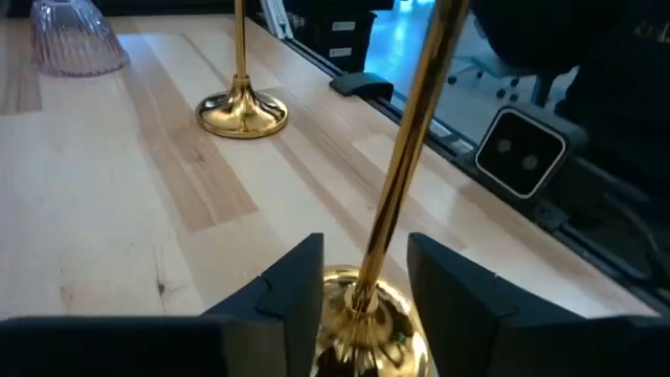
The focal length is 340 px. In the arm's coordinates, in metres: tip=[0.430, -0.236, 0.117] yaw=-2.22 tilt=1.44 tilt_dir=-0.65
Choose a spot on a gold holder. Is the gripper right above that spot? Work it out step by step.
Gold holder: at (371, 339)
Going straight down, the gripper lands at: (365, 287)
Error right in the picture ≈ 0.002 m
Error up in the picture ≈ -0.008 m
Picture right, in the arm's axes = (cos(yaw), sin(yaw)) = (cos(-2.22), sin(-2.22)) = (-0.605, -0.797)
Picture up, in the arm's axes = (-sin(yaw), cos(yaw)) = (0.797, -0.605)
Move = error right × picture right + error up × picture up = 0.002 × (-0.605, -0.797) + (-0.008) × (0.797, -0.605) = (-0.008, 0.003) m
Target = tip + move = (0.430, -0.236) + (-0.008, 0.003) = (0.422, -0.233) m
Distance to move = √((-0.008)² + 0.003²) = 0.009 m
Lined up (within 0.02 m)? 0.009 < 0.02, so yes
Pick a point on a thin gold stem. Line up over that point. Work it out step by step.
Thin gold stem: at (447, 19)
Going straight down, the gripper lands at: (365, 287)
Error right in the picture ≈ 0.009 m
Error up in the picture ≈ -0.018 m (measured parallel to the ground, though from here the point appears above the landing spot)
Picture right, in the arm's axes = (cos(yaw), sin(yaw)) = (cos(-2.22), sin(-2.22)) = (-0.605, -0.797)
Picture up, in the arm's axes = (-sin(yaw), cos(yaw)) = (0.797, -0.605)
Move = error right × picture right + error up × picture up = 0.009 × (-0.605, -0.797) + (-0.018) × (0.797, -0.605) = (-0.020, 0.004) m
Target = tip + move = (0.430, -0.236) + (-0.020, 0.004) = (0.410, -0.232) m
Distance to move = √((-0.020)² + 0.004²) = 0.02040 m
Lined up already (within 0.02 m)? 0.02040 ≥ 0.02, so no
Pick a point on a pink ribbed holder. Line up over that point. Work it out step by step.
Pink ribbed holder: at (77, 50)
Going straight down, the gripper lands at: (365, 287)
Error right in the picture ≈ -0.224 m
Error up in the picture ≈ 0.209 m
Picture right, in the arm's axes = (cos(yaw), sin(yaw)) = (cos(-2.22), sin(-2.22)) = (-0.605, -0.797)
Picture up, in the arm's axes = (-sin(yaw), cos(yaw)) = (0.797, -0.605)
Move = error right × picture right + error up × picture up = -0.224 × (-0.605, -0.797) + 0.209 × (0.797, -0.605) = (0.302, 0.052) m
Target = tip + move = (0.430, -0.236) + (0.302, 0.052) = (0.732, -0.184) m
Distance to move = √(0.302² + 0.052²) = 0.306 m
Lined up already (within 0.02 m)? 0.306 ≥ 0.02, so no
